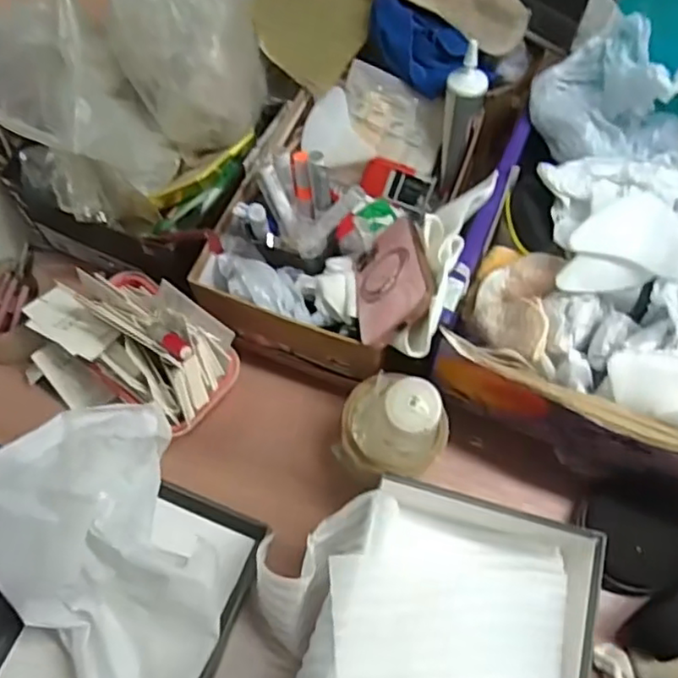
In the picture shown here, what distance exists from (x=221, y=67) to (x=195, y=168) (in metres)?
0.11

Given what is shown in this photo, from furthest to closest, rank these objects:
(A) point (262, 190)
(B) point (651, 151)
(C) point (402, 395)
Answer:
(A) point (262, 190), (B) point (651, 151), (C) point (402, 395)

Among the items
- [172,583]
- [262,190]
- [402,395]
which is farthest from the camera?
[262,190]

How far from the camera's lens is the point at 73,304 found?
615mm

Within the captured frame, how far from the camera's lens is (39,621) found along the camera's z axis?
1.607ft

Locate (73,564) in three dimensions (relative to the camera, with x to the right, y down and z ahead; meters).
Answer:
(-0.202, 0.171, 0.481)

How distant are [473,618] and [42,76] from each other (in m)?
0.58

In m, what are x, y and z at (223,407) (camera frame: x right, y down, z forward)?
(-0.119, 0.071, 0.650)

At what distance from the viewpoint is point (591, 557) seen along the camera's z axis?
1.598ft

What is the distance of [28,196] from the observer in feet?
2.03

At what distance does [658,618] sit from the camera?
51.6 cm

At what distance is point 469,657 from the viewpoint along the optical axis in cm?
46.8

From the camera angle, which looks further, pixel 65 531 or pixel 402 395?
pixel 65 531

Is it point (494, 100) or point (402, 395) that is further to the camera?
point (494, 100)

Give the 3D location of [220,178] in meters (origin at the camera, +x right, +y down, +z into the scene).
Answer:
(-0.113, -0.153, 0.602)

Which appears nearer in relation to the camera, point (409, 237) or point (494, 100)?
point (409, 237)

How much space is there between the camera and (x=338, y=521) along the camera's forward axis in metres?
0.50

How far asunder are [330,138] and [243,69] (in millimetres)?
118

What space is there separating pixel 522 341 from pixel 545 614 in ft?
0.68

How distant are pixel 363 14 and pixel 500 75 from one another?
0.16m

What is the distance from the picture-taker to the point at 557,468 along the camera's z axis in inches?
23.75

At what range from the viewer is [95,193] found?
583 millimetres

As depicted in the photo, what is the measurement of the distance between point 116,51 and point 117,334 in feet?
0.86
